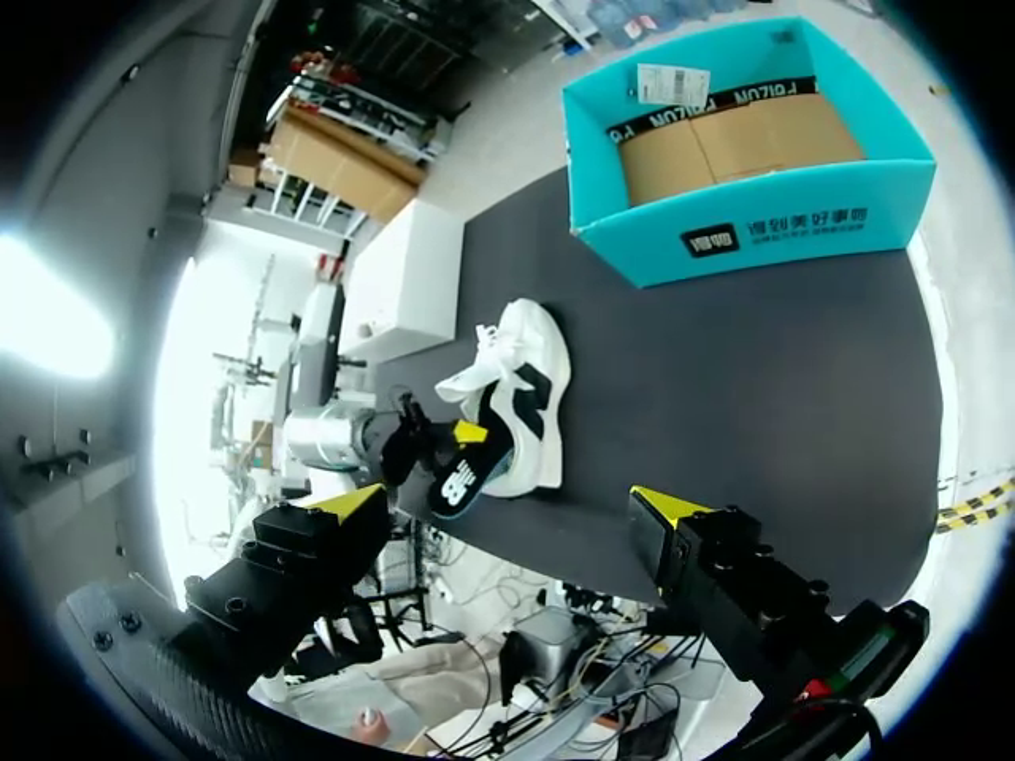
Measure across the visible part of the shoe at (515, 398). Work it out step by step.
Actual span ≈ 25.9 cm
Endpoints: (481, 325), (556, 487)
Span in the image = √((556 − 481)² + (487 − 325)²) = 179 px
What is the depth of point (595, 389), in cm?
44.3
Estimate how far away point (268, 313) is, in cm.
389.0
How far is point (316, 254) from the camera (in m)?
4.494
